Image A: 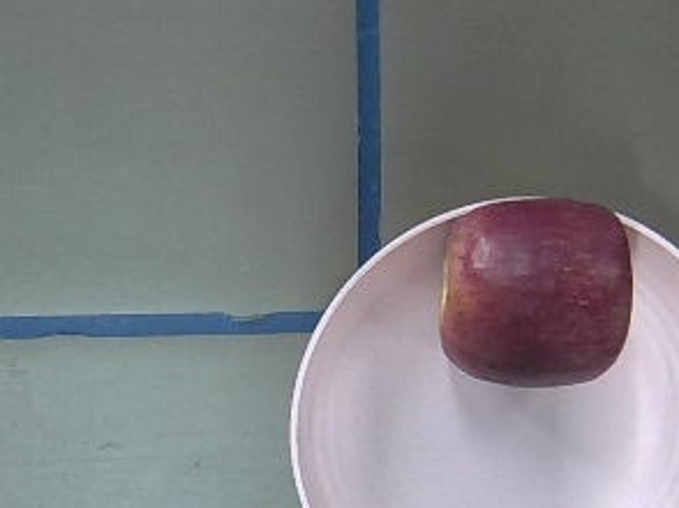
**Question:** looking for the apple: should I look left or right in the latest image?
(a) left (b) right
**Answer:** b

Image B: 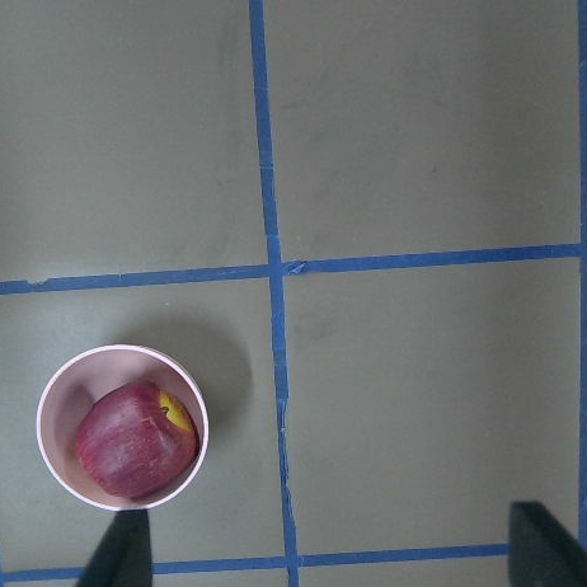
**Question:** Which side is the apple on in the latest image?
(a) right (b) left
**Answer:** b

